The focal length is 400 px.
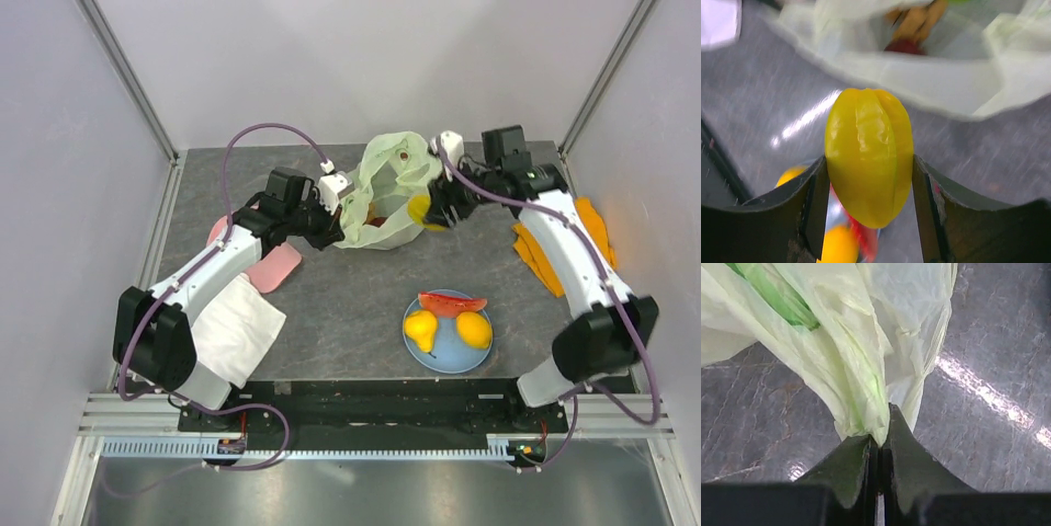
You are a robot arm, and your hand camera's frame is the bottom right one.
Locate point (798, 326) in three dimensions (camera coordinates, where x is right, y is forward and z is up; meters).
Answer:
(-0.023, 0.118, 0.020)

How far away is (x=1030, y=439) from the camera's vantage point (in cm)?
33.0

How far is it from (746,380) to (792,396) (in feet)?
0.119

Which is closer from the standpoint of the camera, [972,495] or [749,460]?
[972,495]

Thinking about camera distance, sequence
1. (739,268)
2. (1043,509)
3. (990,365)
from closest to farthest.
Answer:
(1043,509) < (739,268) < (990,365)

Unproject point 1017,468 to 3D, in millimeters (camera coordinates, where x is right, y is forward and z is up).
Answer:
(117, 329, -60)

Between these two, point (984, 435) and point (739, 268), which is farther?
point (984, 435)

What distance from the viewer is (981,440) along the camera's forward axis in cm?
32.6

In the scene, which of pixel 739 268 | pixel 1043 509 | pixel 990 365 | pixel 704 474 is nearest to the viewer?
pixel 1043 509

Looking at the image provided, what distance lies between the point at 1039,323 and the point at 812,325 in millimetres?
267

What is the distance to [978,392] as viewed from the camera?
0.325 m

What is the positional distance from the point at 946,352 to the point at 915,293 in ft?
0.528

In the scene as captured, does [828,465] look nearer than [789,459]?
Yes

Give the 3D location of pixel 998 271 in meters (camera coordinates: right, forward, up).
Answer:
(0.103, 0.325, 0.104)

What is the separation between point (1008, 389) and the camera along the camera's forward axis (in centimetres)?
32.7

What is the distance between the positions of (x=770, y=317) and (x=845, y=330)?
23 millimetres

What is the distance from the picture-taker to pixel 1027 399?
12.96 inches

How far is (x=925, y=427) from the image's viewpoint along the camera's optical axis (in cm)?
32.0

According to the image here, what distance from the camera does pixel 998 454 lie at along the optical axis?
327 mm

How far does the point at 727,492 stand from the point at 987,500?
22 mm

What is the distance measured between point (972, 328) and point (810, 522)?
0.309m

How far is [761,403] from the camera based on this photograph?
30.7 cm

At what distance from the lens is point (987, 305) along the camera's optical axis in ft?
1.063
